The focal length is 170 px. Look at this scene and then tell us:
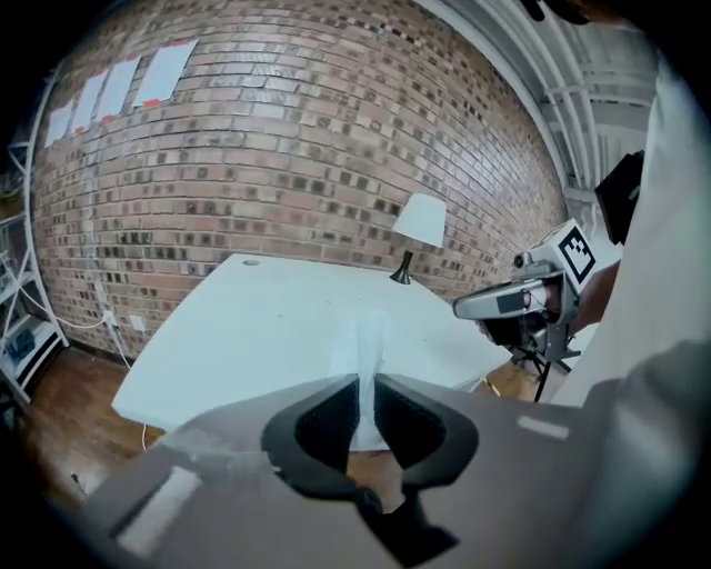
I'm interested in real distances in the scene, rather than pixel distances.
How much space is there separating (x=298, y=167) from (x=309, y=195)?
0.108m

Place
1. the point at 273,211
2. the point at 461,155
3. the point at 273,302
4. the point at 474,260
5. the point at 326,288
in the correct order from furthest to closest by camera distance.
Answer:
the point at 474,260, the point at 461,155, the point at 273,211, the point at 326,288, the point at 273,302

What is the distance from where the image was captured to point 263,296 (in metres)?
0.356

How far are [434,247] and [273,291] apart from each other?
80.4cm

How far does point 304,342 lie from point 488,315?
0.266 metres

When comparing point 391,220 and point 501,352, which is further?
point 391,220

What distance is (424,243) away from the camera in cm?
81.9

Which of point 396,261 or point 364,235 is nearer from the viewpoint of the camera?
point 364,235

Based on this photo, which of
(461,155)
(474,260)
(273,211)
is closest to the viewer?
(273,211)

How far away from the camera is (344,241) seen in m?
0.681

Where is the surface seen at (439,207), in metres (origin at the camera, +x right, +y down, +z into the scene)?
(0.286, -0.310, 0.547)

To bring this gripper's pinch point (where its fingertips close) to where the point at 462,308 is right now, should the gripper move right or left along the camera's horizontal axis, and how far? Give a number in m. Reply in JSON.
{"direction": "right", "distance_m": 0.113}

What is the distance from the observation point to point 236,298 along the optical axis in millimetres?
317

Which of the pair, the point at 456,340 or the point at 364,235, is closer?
the point at 456,340

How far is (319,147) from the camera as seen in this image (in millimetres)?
483

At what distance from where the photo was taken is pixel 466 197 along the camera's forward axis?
2.527 ft

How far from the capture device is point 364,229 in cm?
68.5

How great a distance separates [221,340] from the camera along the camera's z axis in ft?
0.699

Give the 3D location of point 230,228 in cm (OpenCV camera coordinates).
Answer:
(-47.7, -23.2, 50.5)

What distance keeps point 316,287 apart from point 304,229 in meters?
0.281

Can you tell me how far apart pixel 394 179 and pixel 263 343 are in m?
0.737

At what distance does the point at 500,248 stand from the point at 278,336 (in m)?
1.522

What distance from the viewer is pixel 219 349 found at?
19.8cm

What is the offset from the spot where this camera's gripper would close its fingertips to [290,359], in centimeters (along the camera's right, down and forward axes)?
(-11.2, 4.7, 11.8)

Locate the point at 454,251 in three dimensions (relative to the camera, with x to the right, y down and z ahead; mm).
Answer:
(559, -239, 915)

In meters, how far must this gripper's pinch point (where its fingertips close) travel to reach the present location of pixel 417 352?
0.236

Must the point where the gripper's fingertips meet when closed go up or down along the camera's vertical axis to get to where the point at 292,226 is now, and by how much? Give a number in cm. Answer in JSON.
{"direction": "up", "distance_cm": 30.1}
